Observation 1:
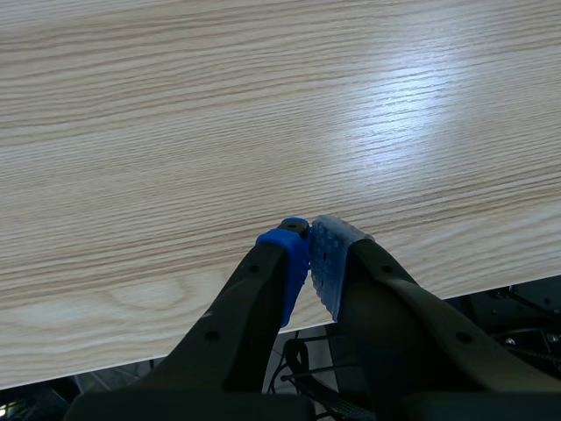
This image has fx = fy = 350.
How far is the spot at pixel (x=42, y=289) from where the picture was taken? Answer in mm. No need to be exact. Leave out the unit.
165

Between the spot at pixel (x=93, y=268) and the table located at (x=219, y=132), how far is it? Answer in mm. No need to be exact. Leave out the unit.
94

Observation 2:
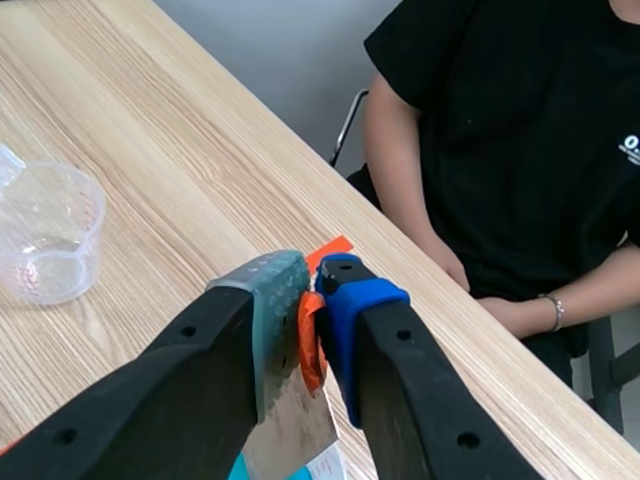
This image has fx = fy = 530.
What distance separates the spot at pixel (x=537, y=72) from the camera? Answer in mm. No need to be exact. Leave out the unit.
630

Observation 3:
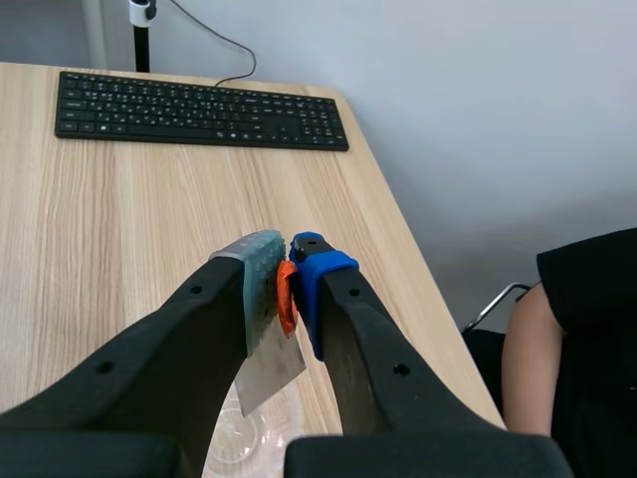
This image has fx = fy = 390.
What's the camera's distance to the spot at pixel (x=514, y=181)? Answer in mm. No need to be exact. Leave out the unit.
719

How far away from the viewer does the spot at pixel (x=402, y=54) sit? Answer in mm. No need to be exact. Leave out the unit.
644

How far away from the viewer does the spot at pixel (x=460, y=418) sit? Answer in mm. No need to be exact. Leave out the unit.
57

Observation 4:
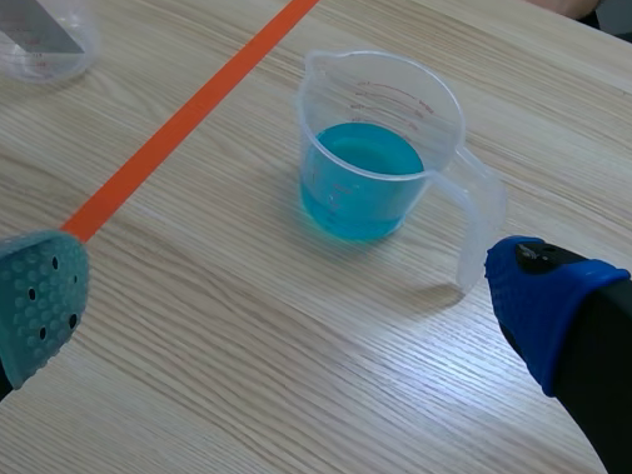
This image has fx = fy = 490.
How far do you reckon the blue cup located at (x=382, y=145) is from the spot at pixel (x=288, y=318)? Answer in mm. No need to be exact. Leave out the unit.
131

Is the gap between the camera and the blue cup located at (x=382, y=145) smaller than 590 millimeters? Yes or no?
Yes.

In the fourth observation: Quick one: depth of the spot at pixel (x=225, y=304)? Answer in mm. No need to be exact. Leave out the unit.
293

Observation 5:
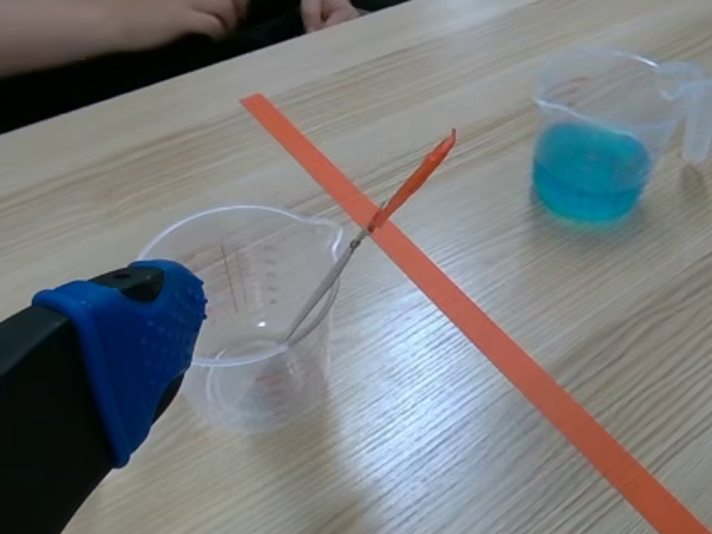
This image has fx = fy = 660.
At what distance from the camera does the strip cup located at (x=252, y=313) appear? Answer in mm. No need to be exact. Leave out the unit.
374

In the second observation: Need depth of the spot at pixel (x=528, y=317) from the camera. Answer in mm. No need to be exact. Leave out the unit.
692

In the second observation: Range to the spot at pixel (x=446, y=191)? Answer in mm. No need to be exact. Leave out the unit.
724

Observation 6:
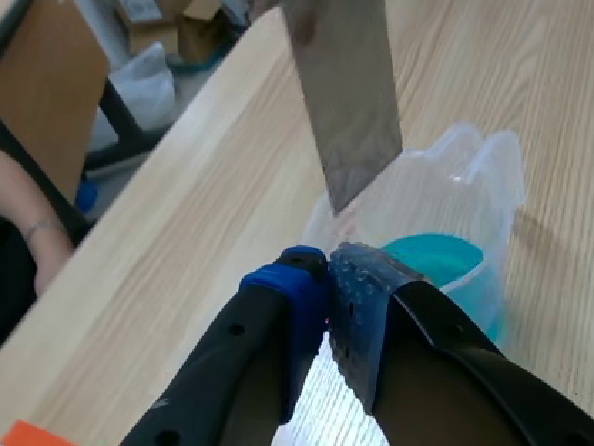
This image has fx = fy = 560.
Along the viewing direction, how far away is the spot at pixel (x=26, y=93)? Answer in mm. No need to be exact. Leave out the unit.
1189

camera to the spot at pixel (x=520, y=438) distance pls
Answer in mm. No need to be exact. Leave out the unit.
67

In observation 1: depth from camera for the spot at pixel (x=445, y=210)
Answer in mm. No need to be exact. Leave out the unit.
172

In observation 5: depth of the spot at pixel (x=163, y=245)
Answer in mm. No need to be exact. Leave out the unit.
319

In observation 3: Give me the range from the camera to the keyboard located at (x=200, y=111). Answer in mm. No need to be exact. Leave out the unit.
573

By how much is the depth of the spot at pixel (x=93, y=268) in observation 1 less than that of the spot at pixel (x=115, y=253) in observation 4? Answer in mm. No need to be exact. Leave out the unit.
136

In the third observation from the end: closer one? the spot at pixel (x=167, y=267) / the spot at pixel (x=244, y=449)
spot at pixel (x=244, y=449)

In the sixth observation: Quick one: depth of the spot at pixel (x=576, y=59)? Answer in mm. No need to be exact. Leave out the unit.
430

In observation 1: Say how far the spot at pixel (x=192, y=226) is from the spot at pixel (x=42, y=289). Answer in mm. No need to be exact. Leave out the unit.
78

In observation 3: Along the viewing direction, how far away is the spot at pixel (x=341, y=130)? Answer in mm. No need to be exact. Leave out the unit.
654

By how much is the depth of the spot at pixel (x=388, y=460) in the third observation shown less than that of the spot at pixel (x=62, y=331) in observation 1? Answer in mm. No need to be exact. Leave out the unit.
117

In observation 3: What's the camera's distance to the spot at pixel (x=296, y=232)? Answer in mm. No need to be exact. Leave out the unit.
524

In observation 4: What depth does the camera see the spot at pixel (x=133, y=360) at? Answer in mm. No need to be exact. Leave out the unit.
272

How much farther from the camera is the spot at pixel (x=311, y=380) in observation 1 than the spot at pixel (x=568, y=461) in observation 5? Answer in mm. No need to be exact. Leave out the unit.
61

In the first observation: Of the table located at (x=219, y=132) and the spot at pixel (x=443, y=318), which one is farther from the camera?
table located at (x=219, y=132)

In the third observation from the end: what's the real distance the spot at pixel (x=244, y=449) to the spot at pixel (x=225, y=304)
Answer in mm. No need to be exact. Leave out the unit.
82

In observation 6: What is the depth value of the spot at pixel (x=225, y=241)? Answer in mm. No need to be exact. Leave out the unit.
416

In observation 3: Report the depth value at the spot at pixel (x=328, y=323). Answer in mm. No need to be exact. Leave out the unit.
96

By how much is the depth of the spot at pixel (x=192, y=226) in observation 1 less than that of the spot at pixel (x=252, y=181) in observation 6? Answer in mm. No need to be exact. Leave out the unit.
283

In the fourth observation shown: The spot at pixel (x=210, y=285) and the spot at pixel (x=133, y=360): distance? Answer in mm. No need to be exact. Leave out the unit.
60

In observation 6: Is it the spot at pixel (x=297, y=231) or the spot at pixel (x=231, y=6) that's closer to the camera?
spot at pixel (x=297, y=231)

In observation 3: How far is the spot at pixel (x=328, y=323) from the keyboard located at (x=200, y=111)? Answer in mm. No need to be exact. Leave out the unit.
552

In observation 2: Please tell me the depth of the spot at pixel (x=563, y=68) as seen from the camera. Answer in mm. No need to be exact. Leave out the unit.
615

